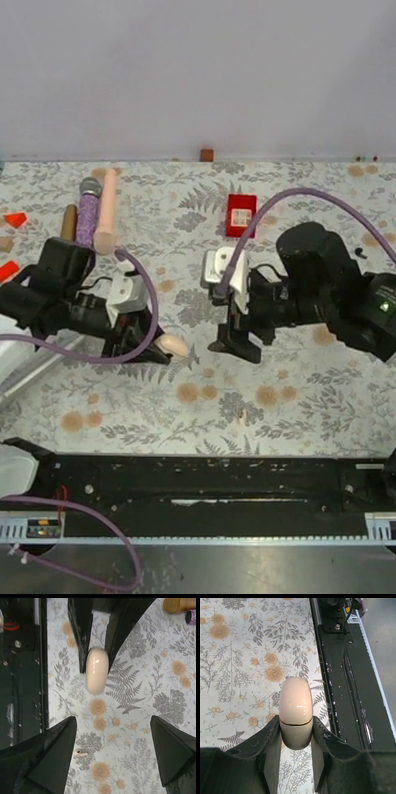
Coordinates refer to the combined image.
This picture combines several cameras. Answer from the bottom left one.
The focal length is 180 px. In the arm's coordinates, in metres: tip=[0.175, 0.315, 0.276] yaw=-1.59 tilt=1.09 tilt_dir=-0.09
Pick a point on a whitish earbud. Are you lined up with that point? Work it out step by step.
Whitish earbud: pixel (81, 753)
Where the gripper would land if lowered vertically: (100, 729)
Error right in the image ≈ -0.044 m
Error up in the image ≈ -0.053 m
Image right, in the arm's axes = (cos(yaw), sin(yaw)) = (cos(-1.59), sin(-1.59)) = (-0.019, -1.000)
Image up, in the arm's axes = (-sin(yaw), cos(yaw)) = (1.000, -0.019)
Move = error right × image right + error up × image up = -0.044 × (-0.019, -1.000) + (-0.053) × (1.000, -0.019) = (-0.052, 0.045) m
New position = tip + move = (0.175, 0.315) + (-0.052, 0.045) = (0.123, 0.360) m
Length of the move = √((-0.052)² + 0.045²) = 0.069 m
Lined up (within 0.02 m)? 0.069 ≥ 0.02, so no
